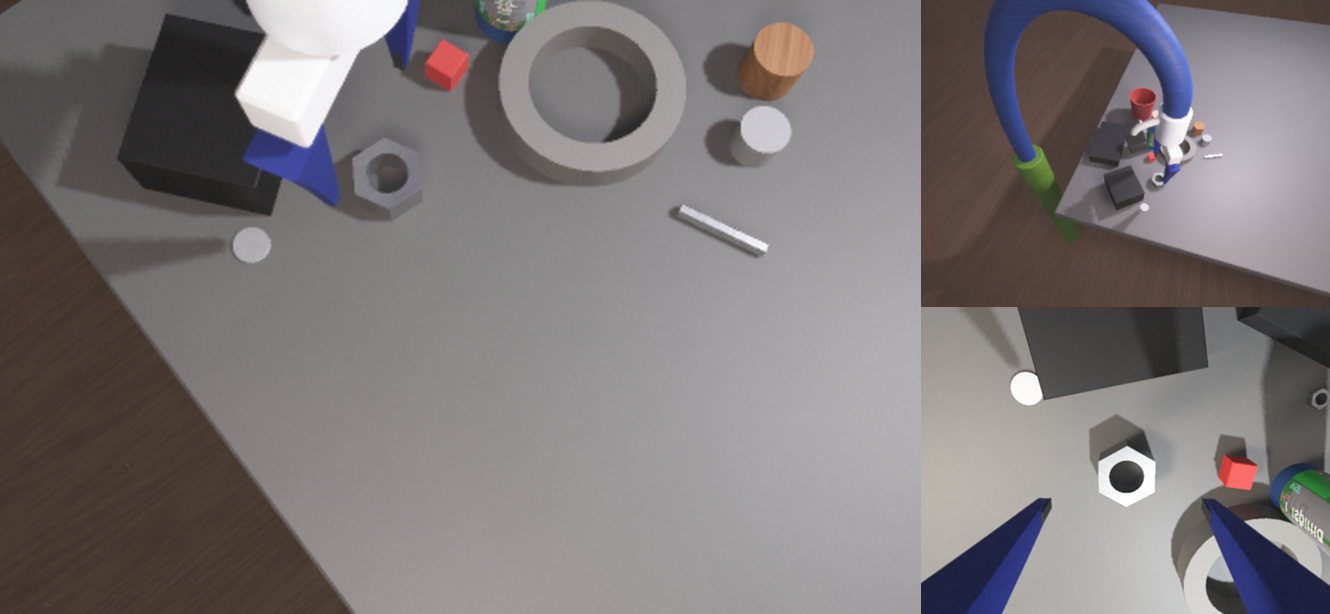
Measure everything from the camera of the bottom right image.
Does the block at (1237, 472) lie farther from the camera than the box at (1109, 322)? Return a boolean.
True
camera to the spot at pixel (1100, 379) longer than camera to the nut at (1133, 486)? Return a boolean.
False
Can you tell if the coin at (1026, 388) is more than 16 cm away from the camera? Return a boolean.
True
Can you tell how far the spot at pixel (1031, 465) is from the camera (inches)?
8.7 in.
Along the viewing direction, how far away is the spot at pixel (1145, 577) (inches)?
10.1 in.
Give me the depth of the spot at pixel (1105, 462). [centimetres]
20.1 cm.
